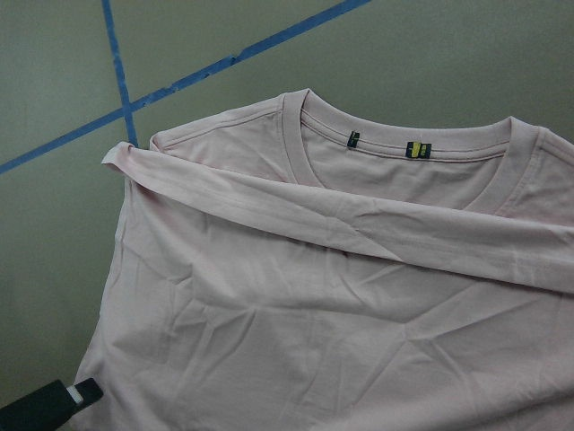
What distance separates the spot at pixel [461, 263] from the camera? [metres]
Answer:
That's 0.293 metres.
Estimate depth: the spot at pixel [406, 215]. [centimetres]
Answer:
It's roughly 30.9 centimetres from the lens.
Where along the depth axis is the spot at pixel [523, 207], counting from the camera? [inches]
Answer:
Roughly 11.1 inches from the viewpoint.
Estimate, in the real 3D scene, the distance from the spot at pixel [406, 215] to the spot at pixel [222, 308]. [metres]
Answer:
Somewhere around 0.175 metres.
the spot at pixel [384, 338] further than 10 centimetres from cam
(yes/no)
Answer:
yes
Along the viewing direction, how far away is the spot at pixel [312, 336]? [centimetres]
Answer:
About 33.1 centimetres from the camera.
